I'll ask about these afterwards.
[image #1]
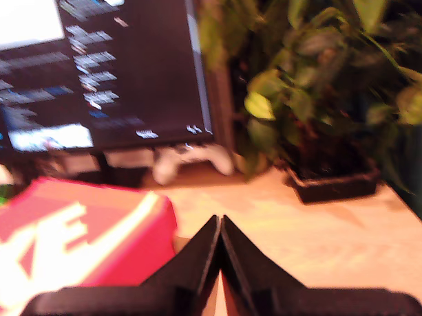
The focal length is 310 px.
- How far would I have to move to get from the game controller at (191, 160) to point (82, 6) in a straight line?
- 325 mm
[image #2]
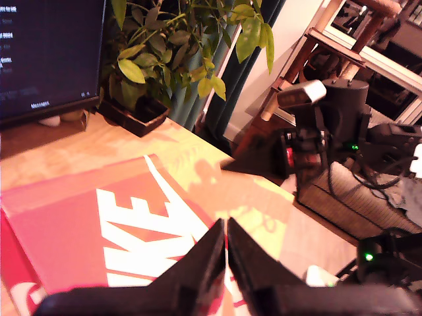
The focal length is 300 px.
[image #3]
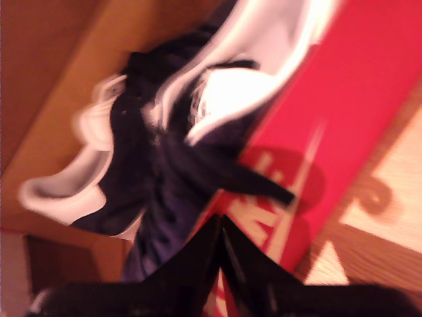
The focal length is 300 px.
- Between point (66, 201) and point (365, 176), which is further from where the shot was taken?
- Point (66, 201)
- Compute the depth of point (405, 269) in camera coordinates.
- 143 mm
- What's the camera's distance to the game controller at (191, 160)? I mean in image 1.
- 641 mm
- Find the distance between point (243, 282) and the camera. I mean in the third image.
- 79 mm
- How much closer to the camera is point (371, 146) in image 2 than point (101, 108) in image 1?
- 101 mm
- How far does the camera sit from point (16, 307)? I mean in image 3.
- 221 mm
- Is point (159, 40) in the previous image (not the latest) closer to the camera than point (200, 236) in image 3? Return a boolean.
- False
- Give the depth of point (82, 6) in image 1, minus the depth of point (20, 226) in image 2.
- 146 mm
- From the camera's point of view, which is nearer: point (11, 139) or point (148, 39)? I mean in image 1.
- Point (148, 39)
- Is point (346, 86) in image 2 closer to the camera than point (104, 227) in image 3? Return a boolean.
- False
